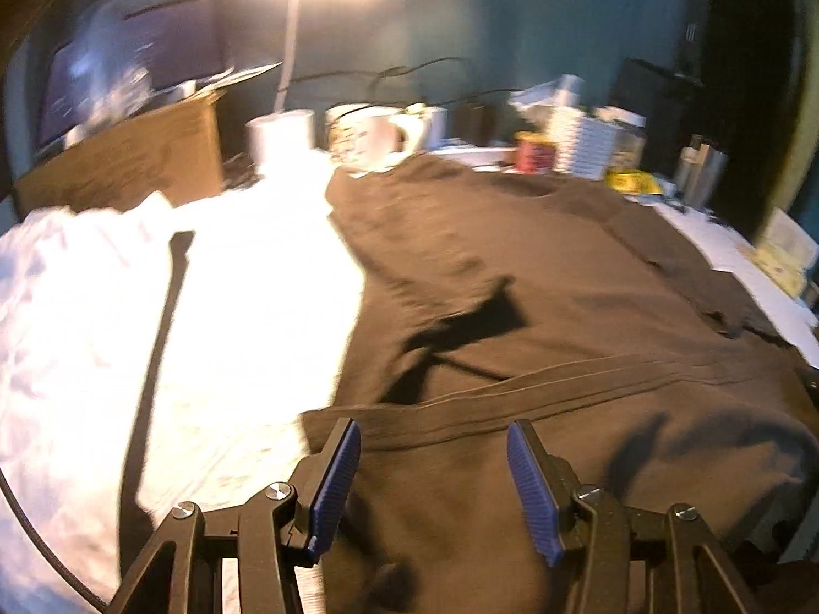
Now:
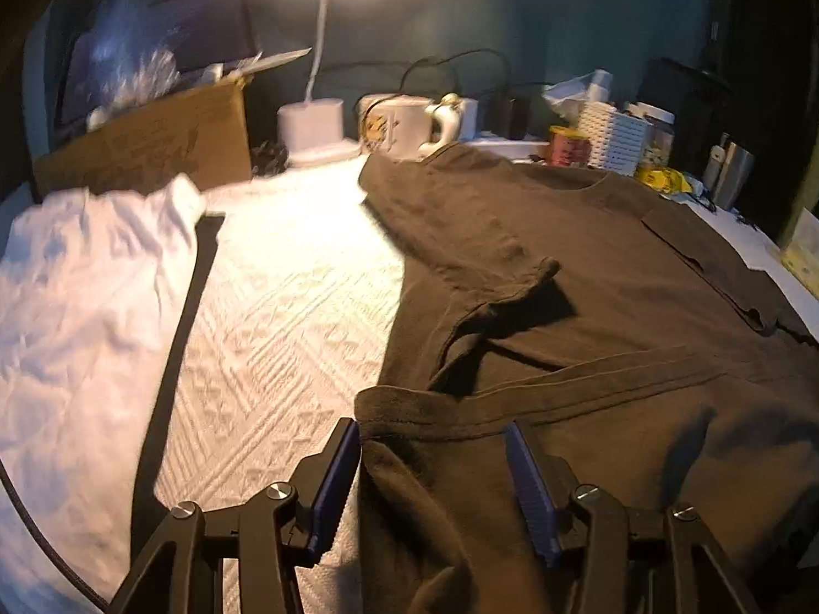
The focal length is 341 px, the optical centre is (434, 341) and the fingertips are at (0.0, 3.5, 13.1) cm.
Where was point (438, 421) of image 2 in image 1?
[386, 431]
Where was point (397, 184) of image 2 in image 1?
[359, 198]
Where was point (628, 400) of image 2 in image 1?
[575, 408]
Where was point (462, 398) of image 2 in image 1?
[408, 409]
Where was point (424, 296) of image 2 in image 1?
[378, 311]
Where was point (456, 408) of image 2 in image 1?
[402, 419]
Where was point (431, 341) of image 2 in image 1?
[381, 356]
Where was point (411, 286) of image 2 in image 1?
[368, 301]
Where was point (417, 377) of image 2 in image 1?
[366, 390]
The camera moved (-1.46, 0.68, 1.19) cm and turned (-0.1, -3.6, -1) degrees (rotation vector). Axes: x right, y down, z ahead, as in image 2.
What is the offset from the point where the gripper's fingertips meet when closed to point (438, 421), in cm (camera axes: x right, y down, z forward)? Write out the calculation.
Same point in image 1: (386, 431)
Lens distortion: small
With the camera's turn undone = (386, 431) rotated by (0.1, 3.6, 1) degrees = (406, 429)
Parallax in x = 406 - 438 = -32 px
Pixels from centre = 406 - 434 = -28 px
Depth = (focal length * move right - pixels from centre * move ahead) / parallax = (341 * (-1.46) - (-28) * 1.19) / (-32) = (-497.86 - (-33.32)) / (-32) = -464.54 / (-32) = 14.5 cm
Right of the camera = (x - centre x) * depth / focal length = (438 - 434) * 14.5 / 341 = 0.2 cm
Down from the camera = (y - centre y) * depth / focal length = (421 - 341) * 14.5 / 341 = 3.4 cm
From the fingertips = (right, down, depth) - fingertips = (0.2, 3.4, 14.5) - (0.0, 3.5, 13.1) = (0.2, -0.1, 1.4) cm
Between the fingers? maybe
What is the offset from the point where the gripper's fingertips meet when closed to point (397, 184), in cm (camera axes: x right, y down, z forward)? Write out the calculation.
Same point in image 1: (359, 198)
Lens distortion: too large to triangulate
Depth: about 26.4 cm
Right of the camera: about -3.1 cm
Down from the camera: about -13.3 cm
From the fingertips = (right, down, depth) - fingertips = (-3.1, -13.3, 26.4) - (0.0, 3.5, 13.1) = (-3.1, -16.8, 13.3) cm
Between the fingers? no
